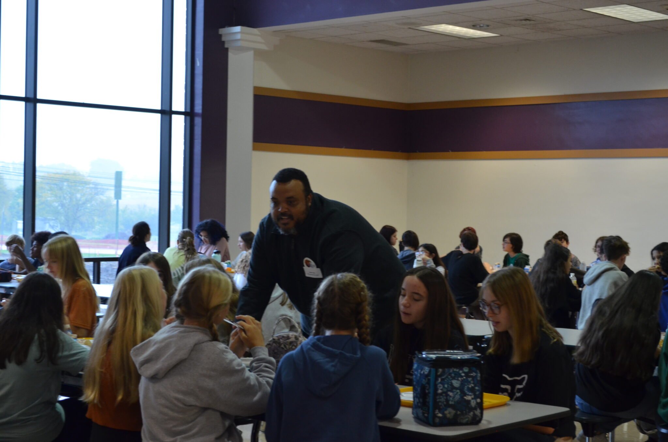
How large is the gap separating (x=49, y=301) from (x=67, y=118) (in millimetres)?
6741

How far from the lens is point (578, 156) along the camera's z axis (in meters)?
10.9

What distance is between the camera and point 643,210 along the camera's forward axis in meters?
10.3

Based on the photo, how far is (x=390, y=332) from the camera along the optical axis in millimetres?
3408

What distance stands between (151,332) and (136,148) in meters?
7.46

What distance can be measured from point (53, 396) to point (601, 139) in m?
8.98

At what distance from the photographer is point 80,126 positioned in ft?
31.7

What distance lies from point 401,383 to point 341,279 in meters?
0.91

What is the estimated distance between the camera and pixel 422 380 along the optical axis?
2.51 m

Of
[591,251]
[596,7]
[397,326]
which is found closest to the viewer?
[397,326]

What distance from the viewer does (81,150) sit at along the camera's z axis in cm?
968

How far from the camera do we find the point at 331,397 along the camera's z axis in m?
2.45

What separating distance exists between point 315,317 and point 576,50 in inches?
370

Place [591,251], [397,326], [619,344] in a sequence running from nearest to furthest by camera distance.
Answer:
1. [397,326]
2. [619,344]
3. [591,251]

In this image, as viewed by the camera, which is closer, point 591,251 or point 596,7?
point 596,7

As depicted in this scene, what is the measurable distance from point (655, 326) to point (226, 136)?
7.40m

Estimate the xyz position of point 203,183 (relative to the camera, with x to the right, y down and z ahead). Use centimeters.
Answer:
(-173, -50, 1034)

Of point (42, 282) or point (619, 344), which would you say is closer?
point (42, 282)

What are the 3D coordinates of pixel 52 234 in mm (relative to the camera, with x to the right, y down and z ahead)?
(-2903, 136, 8031)

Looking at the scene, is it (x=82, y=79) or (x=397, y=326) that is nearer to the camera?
(x=397, y=326)

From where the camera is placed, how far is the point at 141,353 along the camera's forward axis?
8.84 feet

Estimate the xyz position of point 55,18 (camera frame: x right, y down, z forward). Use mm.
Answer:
(-3348, -2434, 9383)

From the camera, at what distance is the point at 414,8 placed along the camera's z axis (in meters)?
8.76
